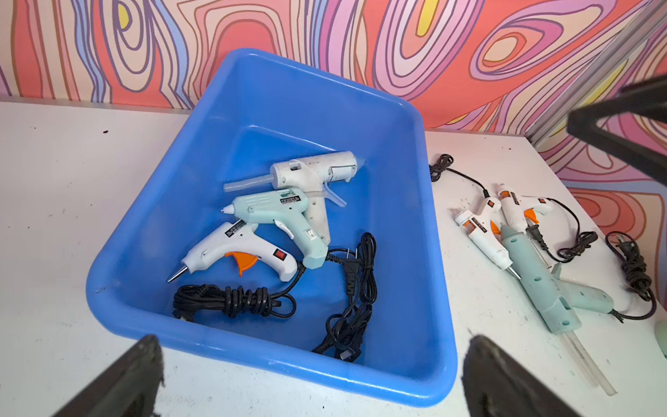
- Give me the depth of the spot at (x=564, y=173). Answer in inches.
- The spot at (x=564, y=173) sits about 32.1 in away.
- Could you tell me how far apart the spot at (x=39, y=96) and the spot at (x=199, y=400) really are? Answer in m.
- It's about 0.496 m.
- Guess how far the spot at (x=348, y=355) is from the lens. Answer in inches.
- Roughly 14.4 in from the viewpoint.
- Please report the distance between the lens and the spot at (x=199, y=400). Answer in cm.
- Looks like 31.7 cm.
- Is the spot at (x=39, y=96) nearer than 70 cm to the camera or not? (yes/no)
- yes
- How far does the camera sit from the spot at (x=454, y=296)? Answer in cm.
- It's roughly 48.3 cm from the lens.
